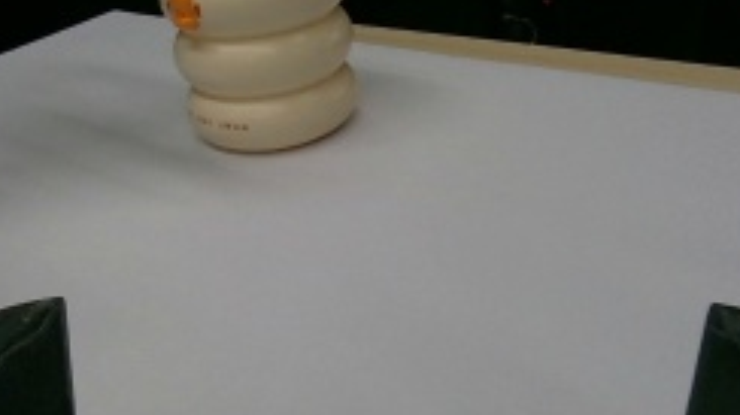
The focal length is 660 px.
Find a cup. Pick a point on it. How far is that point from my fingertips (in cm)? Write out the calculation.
Where the fingertips would meet: pixel (363, 310), depth ≈ 11.2 cm
Cup: pixel (262, 22), depth ≈ 33.1 cm
Ahead = object depth − fingertip depth = 33.1 − 11.2 = 21.9 cm
Right of the fingertips ≈ -3.3 cm
Down from the fingertips ≈ -13.2 cm
Distance = √(ahead² + right² + down²) = √(21.9² + (-3.3)² + (-13.2)²) = 25.8 cm
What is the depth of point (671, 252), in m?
0.26
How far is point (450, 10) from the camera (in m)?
1.56
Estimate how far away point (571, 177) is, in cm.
31.5
